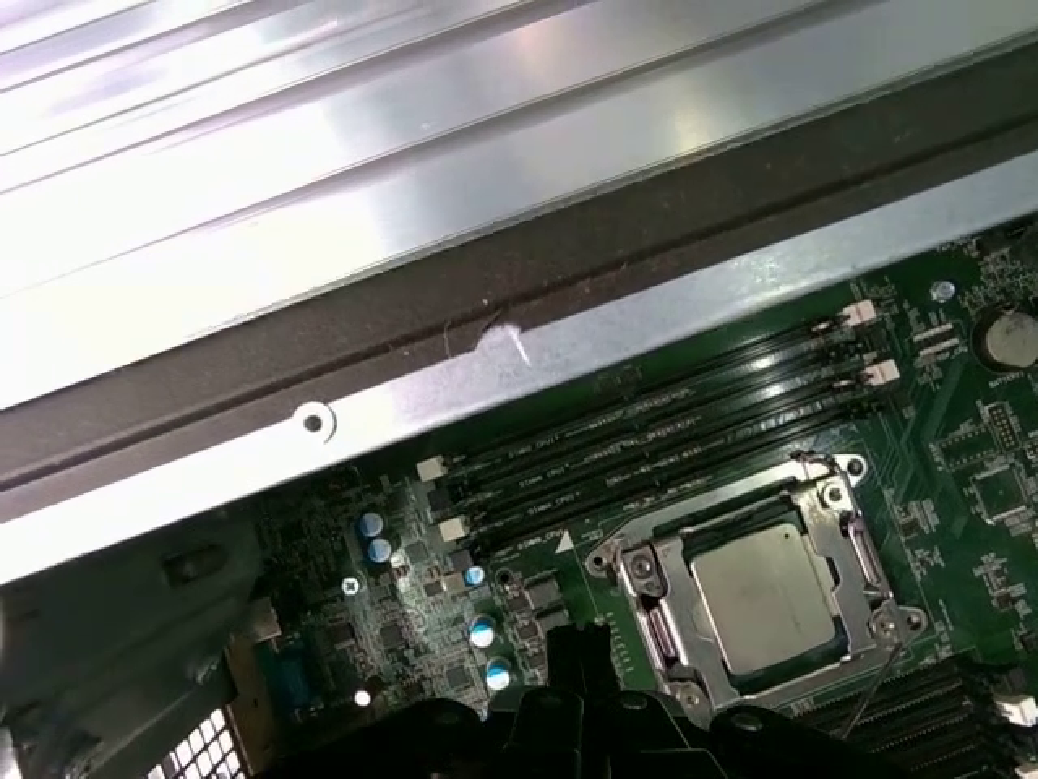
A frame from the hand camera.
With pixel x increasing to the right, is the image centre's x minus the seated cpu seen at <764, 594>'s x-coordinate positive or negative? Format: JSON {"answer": "negative"}
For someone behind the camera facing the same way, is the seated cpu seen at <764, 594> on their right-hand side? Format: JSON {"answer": "yes"}
